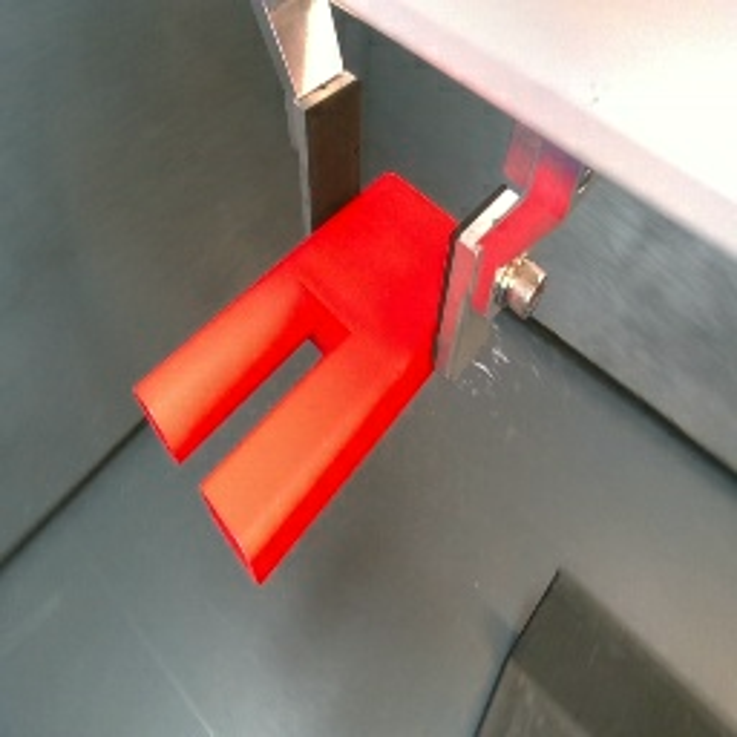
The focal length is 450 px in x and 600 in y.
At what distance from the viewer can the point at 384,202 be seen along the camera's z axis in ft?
0.536

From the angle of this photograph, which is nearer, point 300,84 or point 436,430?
point 300,84

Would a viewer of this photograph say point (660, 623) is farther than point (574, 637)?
Yes

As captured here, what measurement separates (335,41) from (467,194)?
7.34 inches

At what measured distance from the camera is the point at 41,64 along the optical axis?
215 millimetres

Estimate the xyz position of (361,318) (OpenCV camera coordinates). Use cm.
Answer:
(0.0, -1.2, 13.9)

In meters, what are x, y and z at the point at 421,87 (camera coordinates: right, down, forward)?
(0.044, -0.152, 0.321)

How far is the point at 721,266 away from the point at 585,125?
257 millimetres

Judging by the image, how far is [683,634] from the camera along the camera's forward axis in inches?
8.79

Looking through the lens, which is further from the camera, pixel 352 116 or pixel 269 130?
pixel 269 130

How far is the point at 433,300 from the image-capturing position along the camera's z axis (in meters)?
0.143

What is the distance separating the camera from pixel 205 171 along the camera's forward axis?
0.265 meters

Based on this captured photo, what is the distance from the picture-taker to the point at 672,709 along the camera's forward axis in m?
0.180

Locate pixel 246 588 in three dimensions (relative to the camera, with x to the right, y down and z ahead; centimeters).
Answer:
(-5.6, 8.0, 22.1)

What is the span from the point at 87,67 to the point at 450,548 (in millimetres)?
262

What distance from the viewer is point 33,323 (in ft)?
0.710

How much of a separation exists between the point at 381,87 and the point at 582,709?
1.025ft

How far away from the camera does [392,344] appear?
13.5 centimetres

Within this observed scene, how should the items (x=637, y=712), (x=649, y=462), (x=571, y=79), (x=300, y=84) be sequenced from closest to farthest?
(x=571, y=79) → (x=300, y=84) → (x=637, y=712) → (x=649, y=462)

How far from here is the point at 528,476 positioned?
0.841 feet

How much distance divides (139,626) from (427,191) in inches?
10.40

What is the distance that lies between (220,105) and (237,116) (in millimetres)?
11

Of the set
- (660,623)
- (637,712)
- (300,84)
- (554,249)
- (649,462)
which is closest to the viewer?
(300,84)
